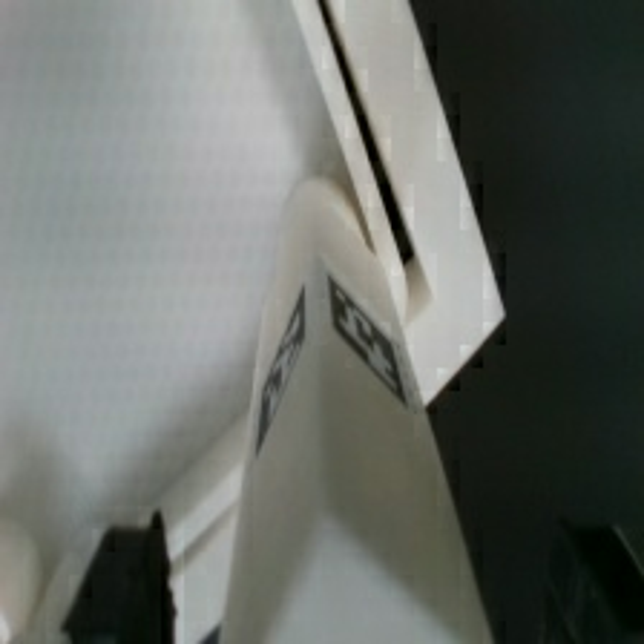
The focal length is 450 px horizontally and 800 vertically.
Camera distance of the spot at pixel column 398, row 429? 3.3in
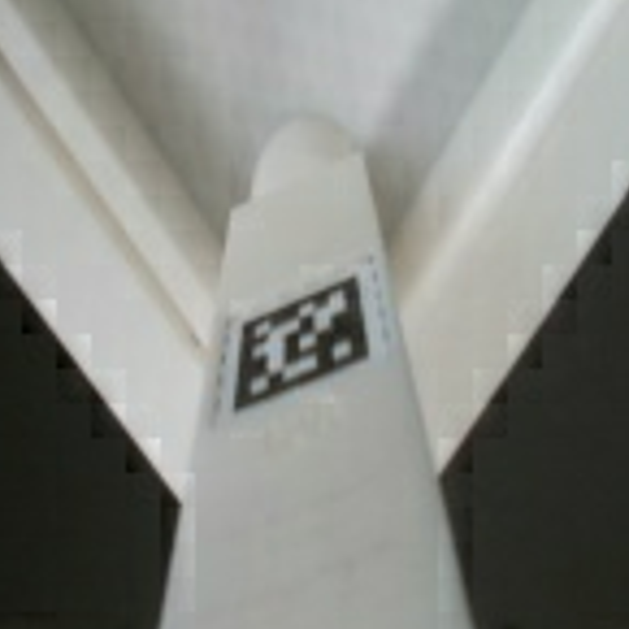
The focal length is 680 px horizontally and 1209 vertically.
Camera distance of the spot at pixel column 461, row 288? 6.7in
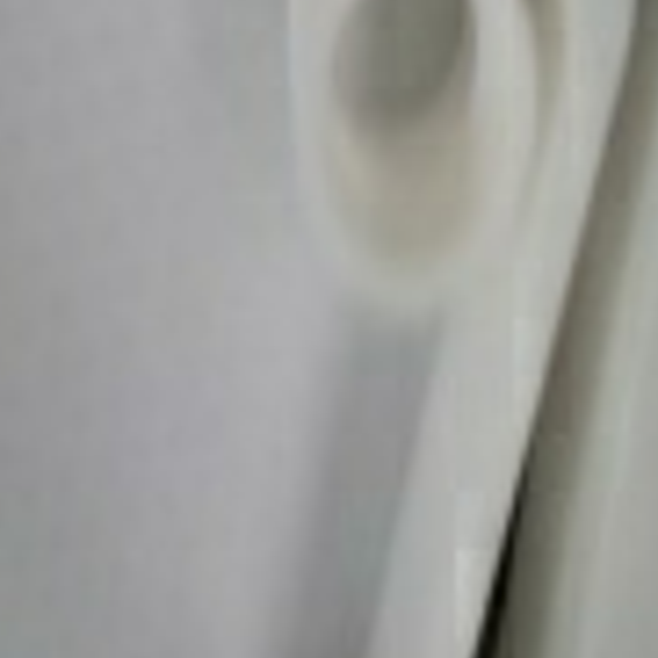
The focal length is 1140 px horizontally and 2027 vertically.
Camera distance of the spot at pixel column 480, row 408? 6.9in
